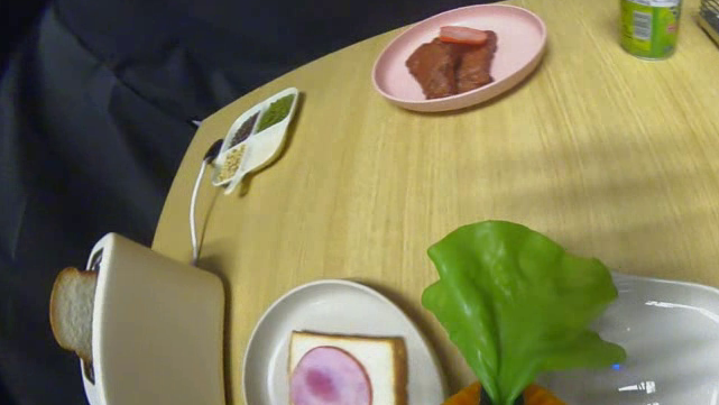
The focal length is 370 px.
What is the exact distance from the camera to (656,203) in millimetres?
199

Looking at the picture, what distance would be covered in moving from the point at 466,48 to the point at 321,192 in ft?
0.775

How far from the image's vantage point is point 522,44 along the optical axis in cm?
35.2

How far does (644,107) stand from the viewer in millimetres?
237

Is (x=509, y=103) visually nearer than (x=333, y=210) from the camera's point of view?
Yes

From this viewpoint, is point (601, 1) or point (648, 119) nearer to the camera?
point (648, 119)

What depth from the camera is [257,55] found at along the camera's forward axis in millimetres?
814

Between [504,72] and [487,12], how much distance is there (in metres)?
0.143

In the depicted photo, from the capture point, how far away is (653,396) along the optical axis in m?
0.137

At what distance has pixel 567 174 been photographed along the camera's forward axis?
9.92 inches

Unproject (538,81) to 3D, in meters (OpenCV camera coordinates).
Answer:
(0.164, -0.143, 0.315)

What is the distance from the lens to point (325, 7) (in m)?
0.619

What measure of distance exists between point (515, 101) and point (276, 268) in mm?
308

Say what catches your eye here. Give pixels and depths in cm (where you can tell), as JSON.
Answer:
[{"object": "toaster", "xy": [163, 341]}, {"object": "small divided dish", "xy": [256, 137], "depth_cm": 52.7}, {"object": "pink plate", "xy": [510, 66]}, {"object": "glossy white tray", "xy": [684, 369], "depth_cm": 13.2}, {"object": "round white plate", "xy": [275, 358], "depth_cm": 30.9}, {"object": "leafy greens", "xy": [516, 307]}]

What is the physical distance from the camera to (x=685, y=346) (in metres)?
0.138

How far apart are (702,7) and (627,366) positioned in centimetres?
44.0

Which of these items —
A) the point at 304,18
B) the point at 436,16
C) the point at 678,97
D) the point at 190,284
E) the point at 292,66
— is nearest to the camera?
the point at 678,97

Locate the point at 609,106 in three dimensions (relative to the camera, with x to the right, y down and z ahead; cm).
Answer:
(20.7, -10.5, 25.7)
